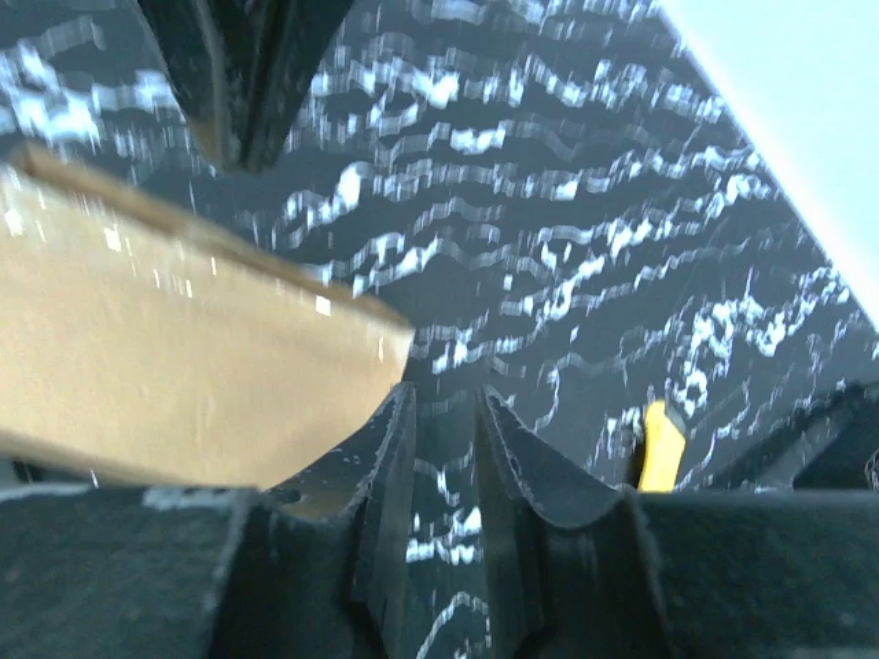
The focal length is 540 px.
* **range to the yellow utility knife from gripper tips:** 268 mm
